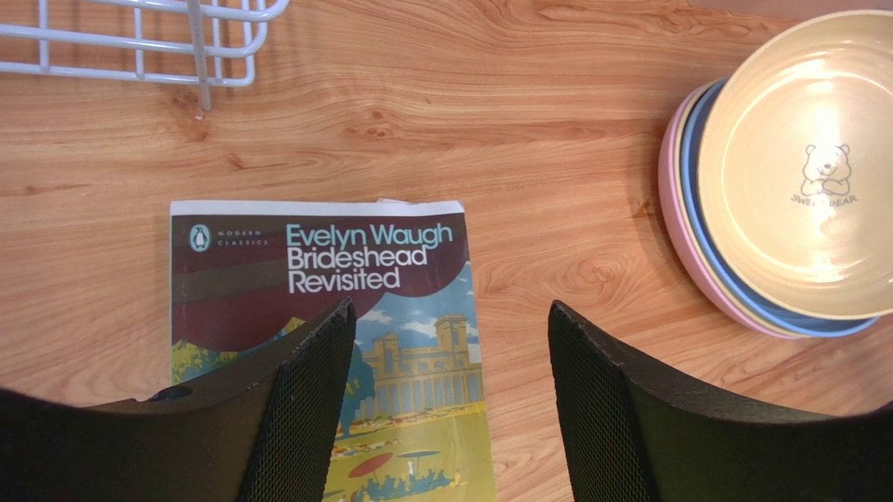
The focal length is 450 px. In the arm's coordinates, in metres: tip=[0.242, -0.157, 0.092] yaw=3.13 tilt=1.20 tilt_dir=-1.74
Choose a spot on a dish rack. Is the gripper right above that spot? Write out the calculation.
Dish rack: at (197, 51)
Spot straight below the gripper: (398, 333)
Offset right in the image ≈ -0.091 m
Offset up in the image ≈ 0.090 m
Image right, in the arm's axes = (cos(yaw), sin(yaw)) = (cos(3.13), sin(3.13)) = (-1.000, 0.012)
Image up, in the arm's axes = (-sin(yaw), cos(yaw)) = (-0.012, -1.000)
Move = offset right × image right + offset up × image up = -0.091 × (-1.000, 0.012) + 0.090 × (-0.012, -1.000) = (0.090, -0.091) m
New position = tip + move = (0.242, -0.157) + (0.090, -0.091) = (0.332, -0.248) m
Distance to move = √(0.090² + (-0.091)²) = 0.128 m
Lined up (within 0.02 m)? 0.128 ≥ 0.02, so no
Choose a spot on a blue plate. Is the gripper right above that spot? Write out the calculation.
Blue plate: at (813, 326)
Spot straight below the gripper: (398, 333)
Offset right in the image ≈ 0.283 m
Offset up in the image ≈ 0.019 m
Image right, in the arm's axes = (cos(yaw), sin(yaw)) = (cos(3.13), sin(3.13)) = (-1.000, 0.012)
Image up, in the arm's axes = (-sin(yaw), cos(yaw)) = (-0.012, -1.000)
Move = offset right × image right + offset up × image up = 0.283 × (-1.000, 0.012) + 0.019 × (-0.012, -1.000) = (-0.283, -0.016) m
New position = tip + move = (0.242, -0.157) + (-0.283, -0.016) = (-0.041, -0.173) m
Distance to move = √((-0.283)² + (-0.016)²) = 0.283 m
Lined up (within 0.02 m)? 0.283 ≥ 0.02, so no
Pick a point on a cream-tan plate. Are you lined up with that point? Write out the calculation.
Cream-tan plate: at (795, 171)
Spot straight below the gripper: (398, 333)
Offset right in the image ≈ 0.276 m
Offset up in the image ≈ 0.126 m
Image right, in the arm's axes = (cos(yaw), sin(yaw)) = (cos(3.13), sin(3.13)) = (-1.000, 0.012)
Image up, in the arm's axes = (-sin(yaw), cos(yaw)) = (-0.012, -1.000)
Move = offset right × image right + offset up × image up = 0.276 × (-1.000, 0.012) + 0.126 × (-0.012, -1.000) = (-0.278, -0.123) m
New position = tip + move = (0.242, -0.157) + (-0.278, -0.123) = (-0.036, -0.280) m
Distance to move = √((-0.278)² + (-0.123)²) = 0.304 m
Lined up (within 0.02 m)? 0.304 ≥ 0.02, so no
